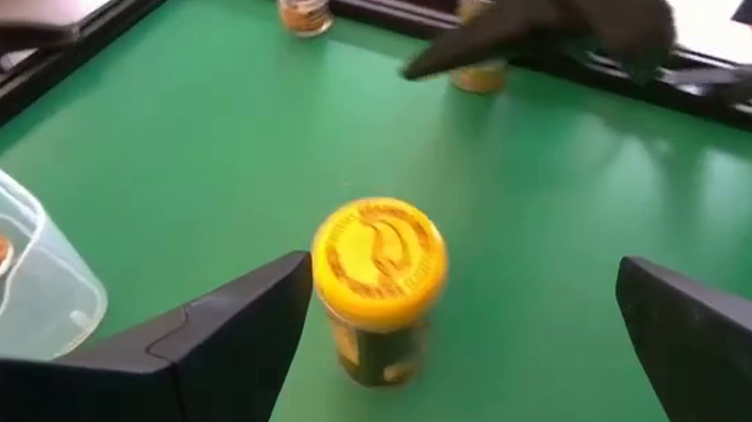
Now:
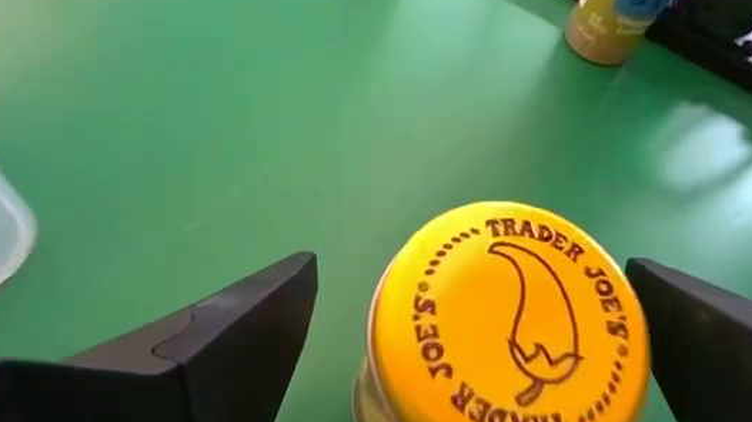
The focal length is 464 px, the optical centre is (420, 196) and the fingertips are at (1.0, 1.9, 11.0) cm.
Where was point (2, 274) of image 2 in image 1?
[94, 323]
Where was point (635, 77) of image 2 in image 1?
[511, 96]
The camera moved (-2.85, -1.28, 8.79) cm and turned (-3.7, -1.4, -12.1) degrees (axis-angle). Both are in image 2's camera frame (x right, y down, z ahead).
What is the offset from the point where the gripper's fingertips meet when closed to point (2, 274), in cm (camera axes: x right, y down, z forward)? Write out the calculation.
Match in image 1: (94, 323)
Lens distortion: small
Corrected for the turn = (94, 323) rotated by (3.7, 1.4, 12.1) degrees = (98, 222)
Shift in x = 98 − 2 = 96 px
Pixels from centre = 98 − 420 = -322 px
Depth = (focal length × move right − pixels from centre × move ahead) / shift = (464 × (-2.85) − (-322) × 8.79) / 96 = (-1322.4 − (-2830.38)) / 96 = 1507.98 / 96 = 15.7 cm
Right of the camera ≈ -14.4 cm
Down from the camera ≈ 2.7 cm
Offset = (right, down, depth) − fingertips = (-14.4, 2.7, 15.7) − (1.0, 1.9, 11.0) = (-15.4, 0.8, 4.7) cm
Between the fingers? no
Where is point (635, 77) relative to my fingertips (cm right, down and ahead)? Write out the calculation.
Match in image 1: (511, 96)
Lens distortion: small
Corrected for the turn = (511, 96) rotated by (3.7, 1.4, 12.1) degrees = (547, 87)
Shift in x = 547 − 635 = -88 px
Pixels from centre = 547 − 420 = 127 px
Depth = (focal length × move right − pixels from centre × move ahead) / shift = (464 × (-2.85) − 127 × 8.79) / (-88) = (-1322.4 − 1116.33) / (-88) = -2438.73 / (-88) = 27.7 cm
Right of the camera = (x − centre x) × depth / focal length = (635 − 420) × 27.7 / 464 = 12.8 cm
Down from the camera = (y − centre y) × depth / focal length = (77 − 196) × 27.7 / 464 = -7.1 cm
Offset = (right, down, depth) − fingertips = (12.8, -7.1, 27.7) − (1.0, 1.9, 11.0) = (11.8, -9.0, 16.7) cm
Between the fingers? no
